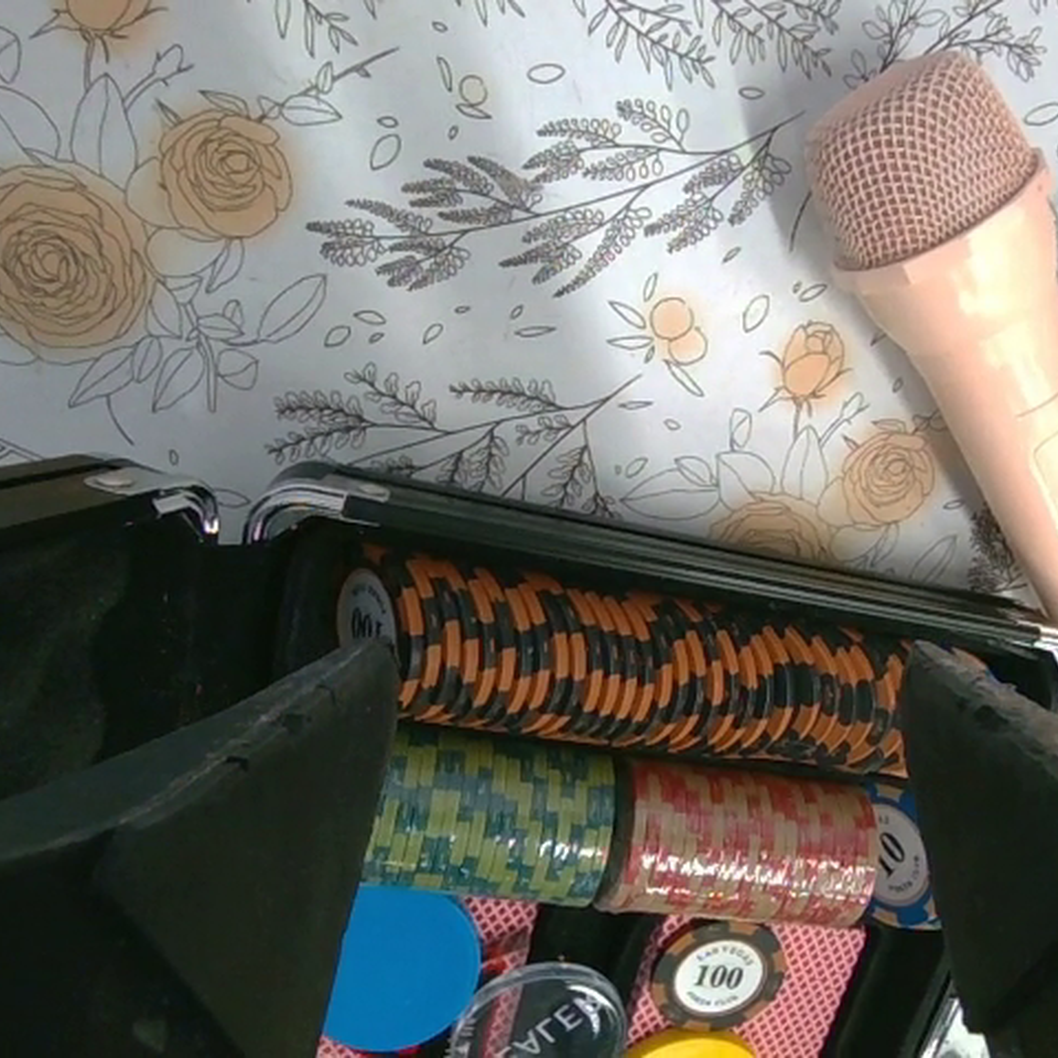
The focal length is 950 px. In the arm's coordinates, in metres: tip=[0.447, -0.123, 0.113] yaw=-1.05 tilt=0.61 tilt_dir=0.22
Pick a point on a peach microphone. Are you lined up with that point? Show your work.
Peach microphone: at (933, 181)
Spot straight below the gripper: (583, 540)
Offset right in the picture: about 0.069 m
Offset up in the picture: about 0.074 m
Picture right, in the arm's axes = (cos(yaw), sin(yaw)) = (cos(-1.05), sin(-1.05)) = (0.498, -0.867)
Picture up, in the arm's axes = (-sin(yaw), cos(yaw)) = (0.867, 0.498)
Move = offset right * picture right + offset up * picture up = 0.069 * (0.498, -0.867) + 0.074 * (0.867, 0.498) = (0.099, -0.023) m
New position = tip + move = (0.447, -0.123) + (0.099, -0.023) = (0.546, -0.146) m
Length of the move = sqrt(0.099^2 + (-0.023)^2) = 0.102 m
Lined up (within 0.02 m)? 0.102 >= 0.02, so no
